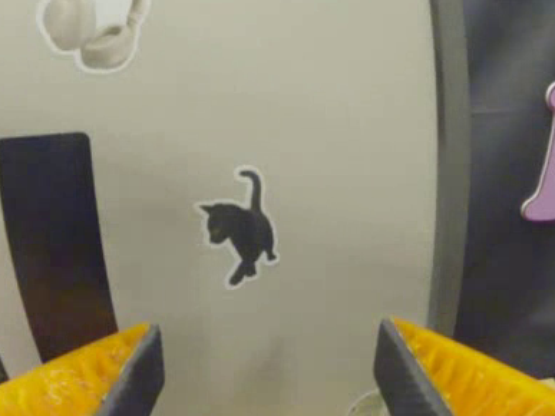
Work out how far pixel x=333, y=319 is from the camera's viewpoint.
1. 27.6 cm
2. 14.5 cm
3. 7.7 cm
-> 1.
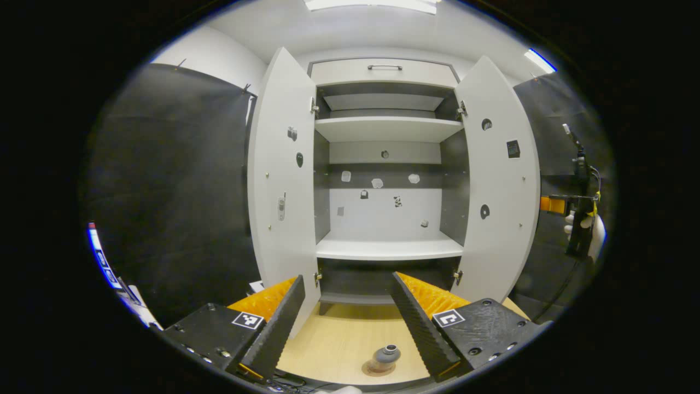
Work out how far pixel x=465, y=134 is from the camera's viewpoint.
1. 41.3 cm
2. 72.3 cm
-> 1.
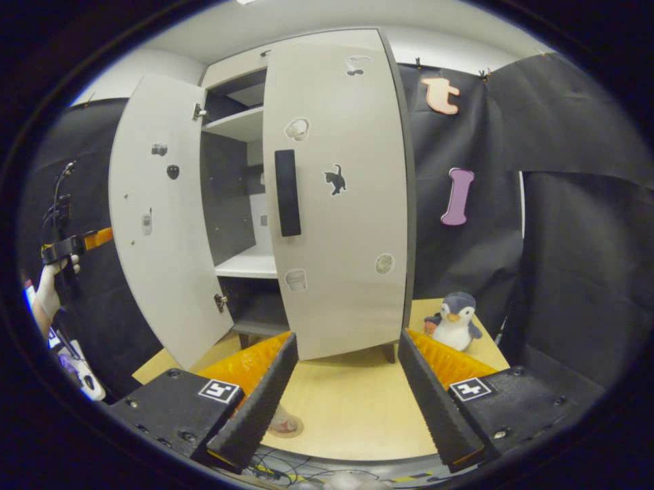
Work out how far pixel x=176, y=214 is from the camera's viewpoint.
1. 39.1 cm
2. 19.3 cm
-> 1.
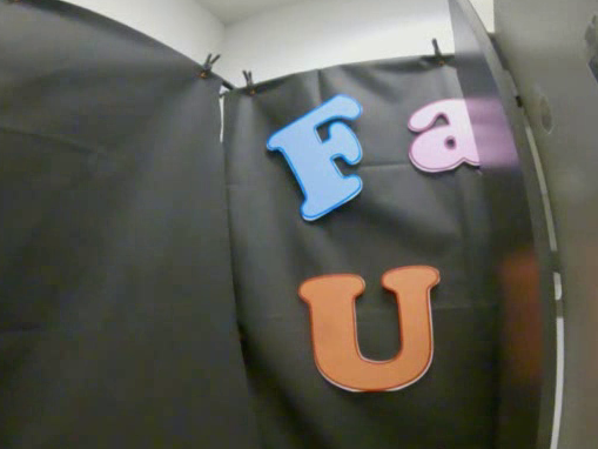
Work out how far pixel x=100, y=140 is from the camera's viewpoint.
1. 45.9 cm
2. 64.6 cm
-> 2.
